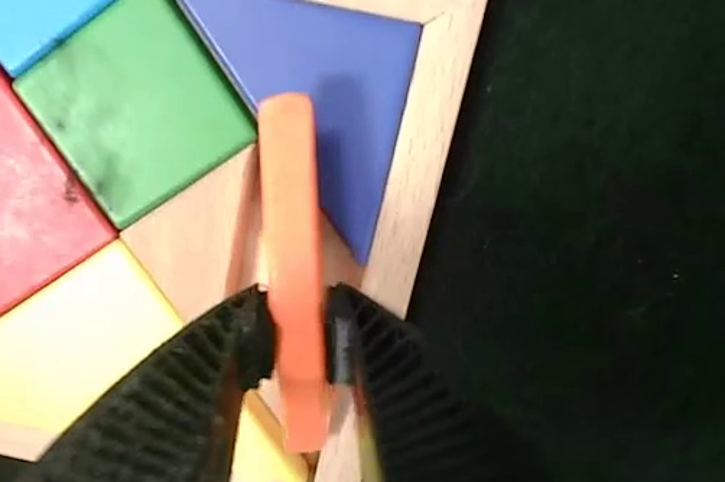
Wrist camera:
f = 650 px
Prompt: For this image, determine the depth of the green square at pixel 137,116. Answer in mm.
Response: 133 mm or so.

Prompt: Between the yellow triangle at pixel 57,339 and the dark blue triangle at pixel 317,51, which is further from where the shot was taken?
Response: The more distant is the yellow triangle.

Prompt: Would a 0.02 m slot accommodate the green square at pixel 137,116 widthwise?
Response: No.

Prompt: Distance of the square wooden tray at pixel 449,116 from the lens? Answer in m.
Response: The camera is 0.129 m from the square wooden tray at pixel 449,116.

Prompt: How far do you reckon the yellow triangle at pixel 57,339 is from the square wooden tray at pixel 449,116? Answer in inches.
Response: approx 3.9 in

